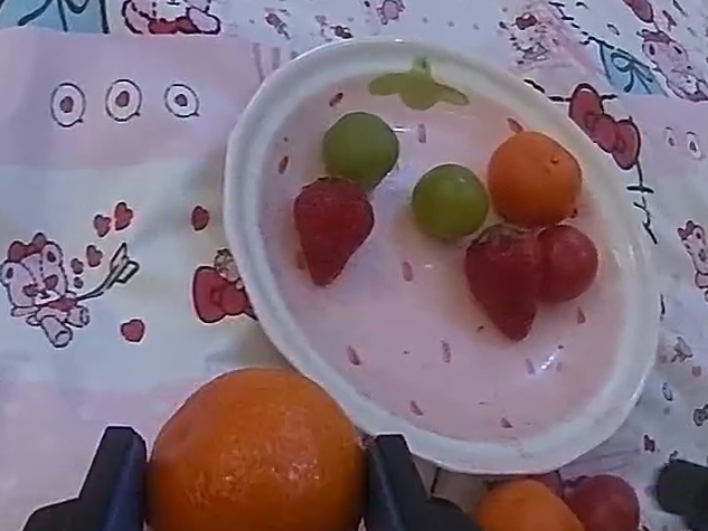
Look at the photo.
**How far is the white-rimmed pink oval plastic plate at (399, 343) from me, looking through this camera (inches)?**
About 10.2 in

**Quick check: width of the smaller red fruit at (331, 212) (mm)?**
About 30 mm

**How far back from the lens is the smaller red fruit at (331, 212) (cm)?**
About 25.1 cm

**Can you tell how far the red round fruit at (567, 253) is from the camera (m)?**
About 0.270 m

